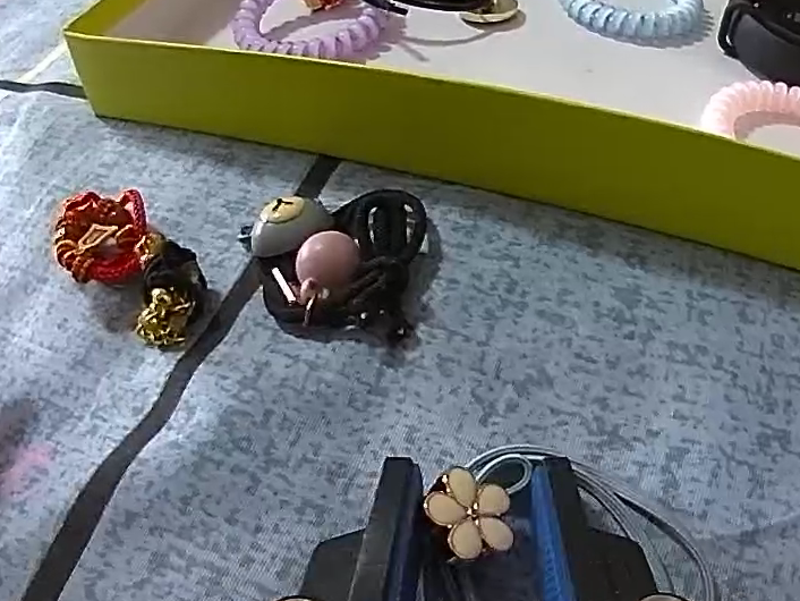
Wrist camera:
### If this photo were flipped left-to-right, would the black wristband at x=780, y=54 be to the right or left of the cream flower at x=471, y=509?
left

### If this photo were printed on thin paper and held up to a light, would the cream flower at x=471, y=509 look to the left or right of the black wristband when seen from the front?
left

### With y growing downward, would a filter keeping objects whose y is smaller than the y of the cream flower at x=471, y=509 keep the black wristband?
yes

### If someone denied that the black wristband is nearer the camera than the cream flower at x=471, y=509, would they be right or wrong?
right

